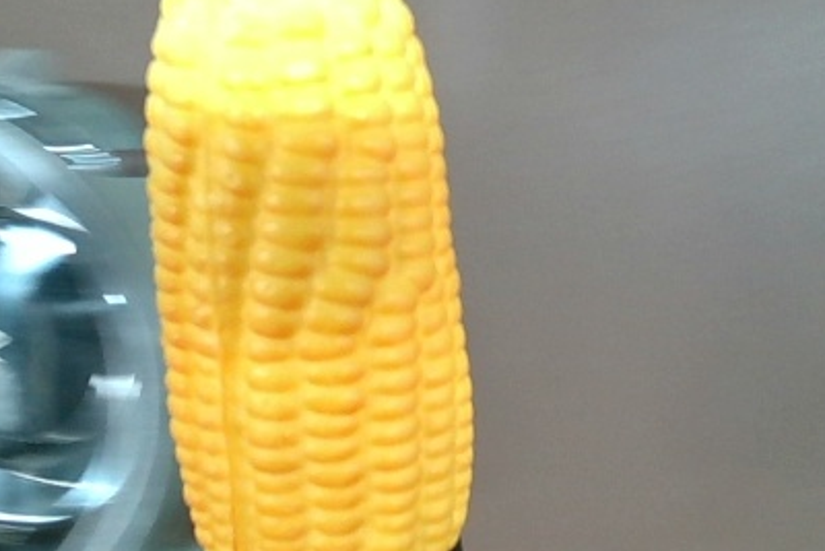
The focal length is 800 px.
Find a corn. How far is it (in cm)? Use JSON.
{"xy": [295, 147], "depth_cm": 9.8}
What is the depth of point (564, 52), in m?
0.39
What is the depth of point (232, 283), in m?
0.11
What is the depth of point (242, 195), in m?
0.10
